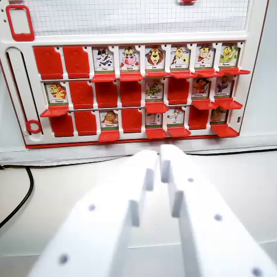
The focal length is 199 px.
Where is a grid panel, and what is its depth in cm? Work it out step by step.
Pixel: (136, 14)
Edge pixels: (31, 17), (245, 17)
Size in the image = 245 − 31 = 214 px
True size ≈ 24.5 cm
Depth = focal length × true size ÷ size in the image = 199 × 24.5 ÷ 214 = 22.8 cm
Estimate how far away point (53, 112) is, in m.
0.253
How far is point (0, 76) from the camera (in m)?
0.343
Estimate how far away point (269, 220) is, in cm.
28.3
